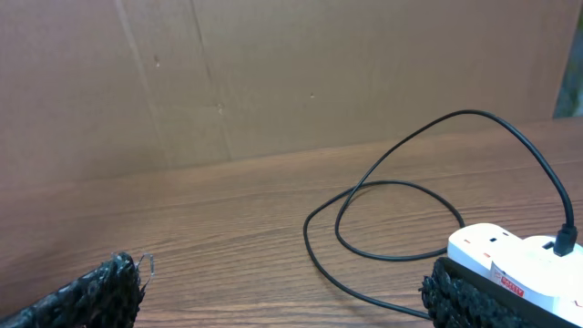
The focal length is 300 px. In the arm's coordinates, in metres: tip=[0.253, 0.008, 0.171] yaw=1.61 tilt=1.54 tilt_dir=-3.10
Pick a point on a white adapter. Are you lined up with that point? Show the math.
White adapter: pixel (511, 260)
Going straight down, the gripper lands: below the image
Gap right in the image ≈ 0.167 m
Gap up in the image ≈ 0.115 m
Image right, in the arm's axes = (cos(yaw), sin(yaw)) = (cos(1.61), sin(1.61)) = (-0.039, 0.999)
Image up, in the arm's axes = (-sin(yaw), cos(yaw)) = (-0.999, -0.039)
Move = gap right × image right + gap up × image up = 0.167 × (-0.039, 0.999) + 0.115 × (-0.999, -0.039) = (-0.121, 0.162) m
New position = tip + move = (0.253, 0.008) + (-0.121, 0.162) = (0.132, 0.170) m
Length of the move = √((-0.121)² + 0.162²) = 0.202 m
Lined up (within 0.02 m)? 0.202 ≥ 0.02, so no
